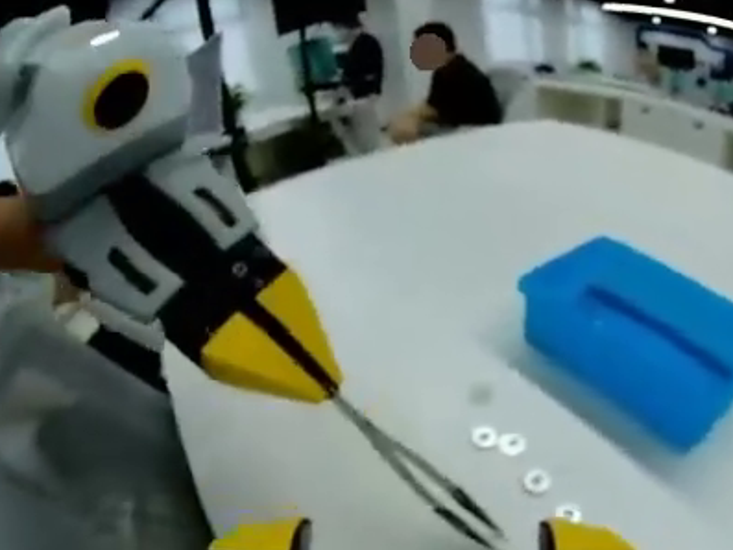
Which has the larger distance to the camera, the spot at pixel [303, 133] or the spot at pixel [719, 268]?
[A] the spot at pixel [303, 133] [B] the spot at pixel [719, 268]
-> [A] the spot at pixel [303, 133]
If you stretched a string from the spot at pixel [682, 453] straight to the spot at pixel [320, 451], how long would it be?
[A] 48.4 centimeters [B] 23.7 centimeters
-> [B] 23.7 centimeters
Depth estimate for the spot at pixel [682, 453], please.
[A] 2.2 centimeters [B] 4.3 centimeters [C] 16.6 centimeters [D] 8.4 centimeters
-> [C] 16.6 centimeters
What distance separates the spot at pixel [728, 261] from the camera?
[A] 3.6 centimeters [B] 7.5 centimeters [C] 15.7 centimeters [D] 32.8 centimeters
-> [D] 32.8 centimeters
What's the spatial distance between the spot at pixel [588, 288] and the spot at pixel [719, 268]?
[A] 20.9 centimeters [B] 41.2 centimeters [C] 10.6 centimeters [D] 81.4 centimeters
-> [A] 20.9 centimeters
